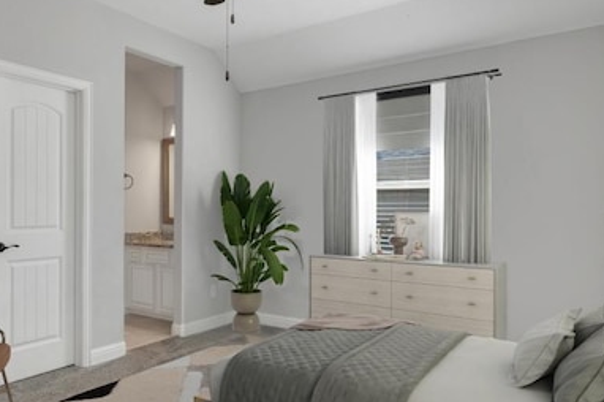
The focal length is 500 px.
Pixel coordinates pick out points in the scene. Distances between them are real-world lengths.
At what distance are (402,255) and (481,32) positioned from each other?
192cm

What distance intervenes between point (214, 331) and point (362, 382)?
3183 millimetres

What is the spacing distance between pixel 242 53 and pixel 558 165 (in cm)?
295

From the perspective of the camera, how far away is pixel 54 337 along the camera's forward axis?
3543mm

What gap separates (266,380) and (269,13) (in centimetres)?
305

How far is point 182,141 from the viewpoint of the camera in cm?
468

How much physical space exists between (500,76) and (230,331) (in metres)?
3.29

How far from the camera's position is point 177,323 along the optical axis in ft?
15.2

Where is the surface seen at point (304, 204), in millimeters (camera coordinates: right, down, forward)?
(9, 43, 5108)

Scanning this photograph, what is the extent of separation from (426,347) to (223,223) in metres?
2.95

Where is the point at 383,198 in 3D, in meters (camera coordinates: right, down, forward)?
(0.75, -0.02, 4.79)

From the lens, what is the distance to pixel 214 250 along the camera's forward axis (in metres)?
5.06

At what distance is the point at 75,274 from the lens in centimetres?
366

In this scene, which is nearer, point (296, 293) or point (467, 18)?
point (467, 18)

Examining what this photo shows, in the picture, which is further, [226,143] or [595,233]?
[226,143]

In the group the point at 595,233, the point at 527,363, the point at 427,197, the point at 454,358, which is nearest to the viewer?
the point at 527,363

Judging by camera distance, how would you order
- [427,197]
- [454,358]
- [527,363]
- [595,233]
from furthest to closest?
[427,197]
[595,233]
[454,358]
[527,363]

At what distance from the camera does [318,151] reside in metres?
5.04

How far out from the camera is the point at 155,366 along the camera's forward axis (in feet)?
12.1

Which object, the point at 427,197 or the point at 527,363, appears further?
the point at 427,197

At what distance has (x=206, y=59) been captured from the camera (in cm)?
494

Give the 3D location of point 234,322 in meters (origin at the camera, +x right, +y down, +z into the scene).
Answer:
(-0.66, 1.17, 4.76)

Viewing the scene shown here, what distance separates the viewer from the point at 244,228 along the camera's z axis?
4.78m
